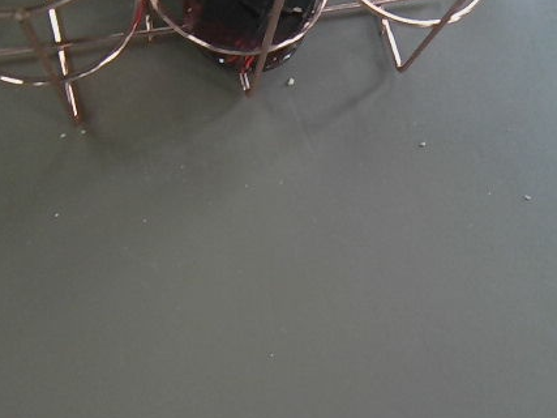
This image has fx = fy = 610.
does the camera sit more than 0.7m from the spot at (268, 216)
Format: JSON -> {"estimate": false}
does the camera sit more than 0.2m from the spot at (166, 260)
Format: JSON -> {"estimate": true}
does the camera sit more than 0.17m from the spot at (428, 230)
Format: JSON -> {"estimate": true}
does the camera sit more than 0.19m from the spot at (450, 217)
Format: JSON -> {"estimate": true}
